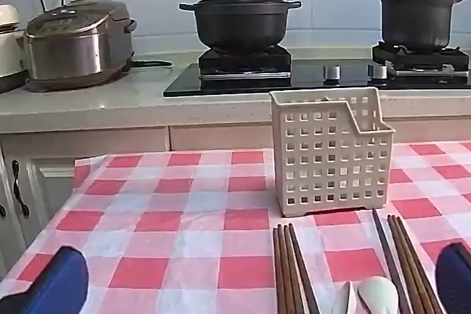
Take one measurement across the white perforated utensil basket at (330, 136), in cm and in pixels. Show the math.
Physical size: about 14.7 cm
Edge pixels: (274, 154), (391, 148)
Size in the image = sqrt((391 - 274)^2 + (154 - 148)^2) = 117 px
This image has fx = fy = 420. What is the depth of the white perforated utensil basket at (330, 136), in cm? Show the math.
Distance = focal length * physical size / size in the image = 420 * 14.7 / 117 = 52.8 cm
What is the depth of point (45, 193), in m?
0.809
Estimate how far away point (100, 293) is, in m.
0.377
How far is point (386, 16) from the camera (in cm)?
103.0
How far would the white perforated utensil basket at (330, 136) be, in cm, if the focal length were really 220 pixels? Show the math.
Distance = focal length * physical size / size in the image = 220 * 14.7 / 117 = 27.6 cm
